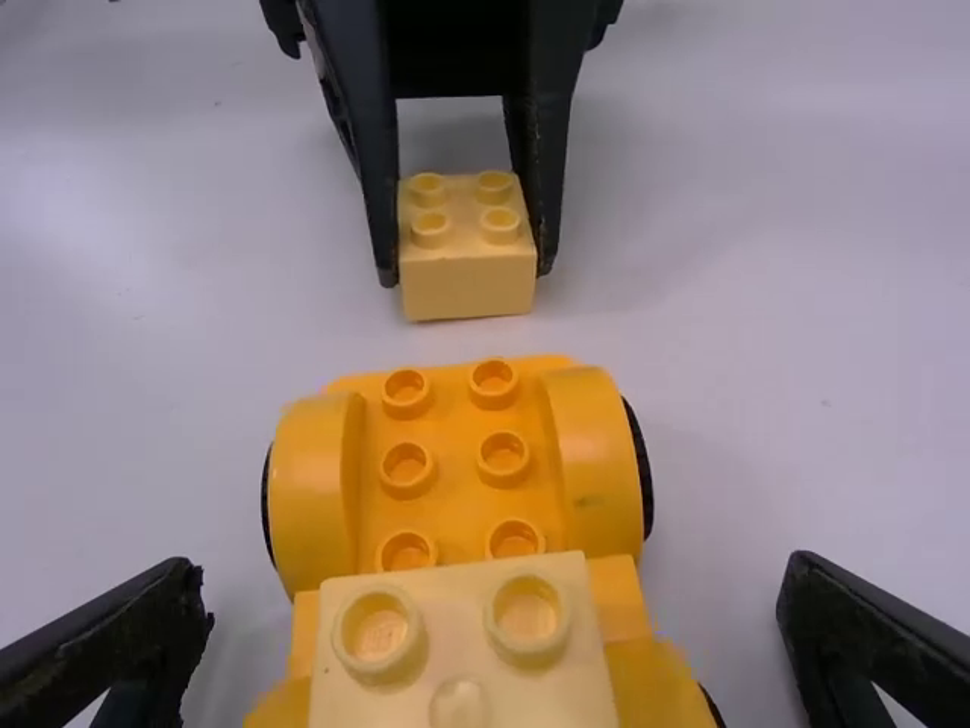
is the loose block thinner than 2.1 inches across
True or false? True
